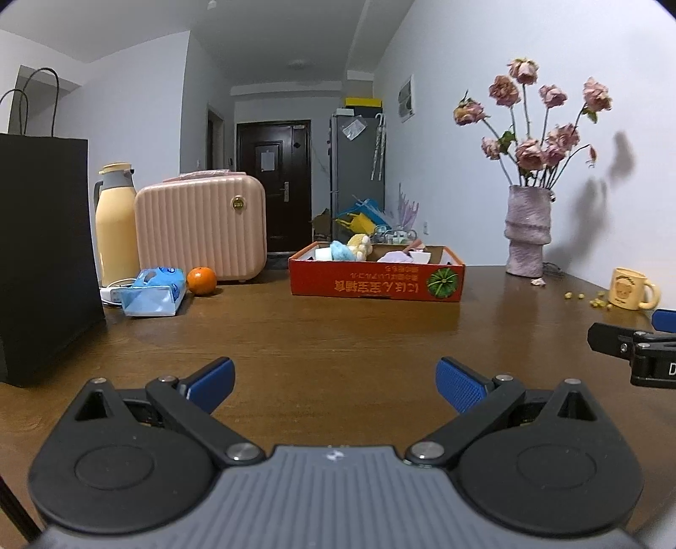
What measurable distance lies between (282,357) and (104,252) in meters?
0.589

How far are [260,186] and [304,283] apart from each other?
0.242 meters

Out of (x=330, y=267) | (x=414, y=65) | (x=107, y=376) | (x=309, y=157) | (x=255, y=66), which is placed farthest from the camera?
(x=309, y=157)

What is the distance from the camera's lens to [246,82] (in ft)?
12.892

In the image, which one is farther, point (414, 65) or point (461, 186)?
point (414, 65)

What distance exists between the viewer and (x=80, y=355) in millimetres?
335

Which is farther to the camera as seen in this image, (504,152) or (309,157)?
(309,157)

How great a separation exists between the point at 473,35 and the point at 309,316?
5.200 feet

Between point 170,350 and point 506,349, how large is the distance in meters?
0.457

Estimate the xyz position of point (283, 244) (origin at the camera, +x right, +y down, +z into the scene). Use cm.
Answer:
(-85.6, -61.0, 507.5)

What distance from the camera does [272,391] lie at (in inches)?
12.11

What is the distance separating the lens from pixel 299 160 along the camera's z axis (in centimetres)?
471.8

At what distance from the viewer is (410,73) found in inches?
81.30

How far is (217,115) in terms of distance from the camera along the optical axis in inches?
139.03

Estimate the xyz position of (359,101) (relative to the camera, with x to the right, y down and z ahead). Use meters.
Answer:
(0.251, -1.979, 3.058)

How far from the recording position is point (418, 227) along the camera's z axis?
2277 mm

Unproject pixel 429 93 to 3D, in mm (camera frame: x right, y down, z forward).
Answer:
(627, -1270, 1784)

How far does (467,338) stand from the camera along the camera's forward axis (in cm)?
41.9

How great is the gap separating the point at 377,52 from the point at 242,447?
3780mm

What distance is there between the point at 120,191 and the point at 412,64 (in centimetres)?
233.9

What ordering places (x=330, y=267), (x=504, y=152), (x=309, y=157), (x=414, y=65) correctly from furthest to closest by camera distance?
(x=309, y=157) > (x=414, y=65) > (x=504, y=152) > (x=330, y=267)

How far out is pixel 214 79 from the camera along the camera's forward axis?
3.187m

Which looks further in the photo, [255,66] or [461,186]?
[255,66]
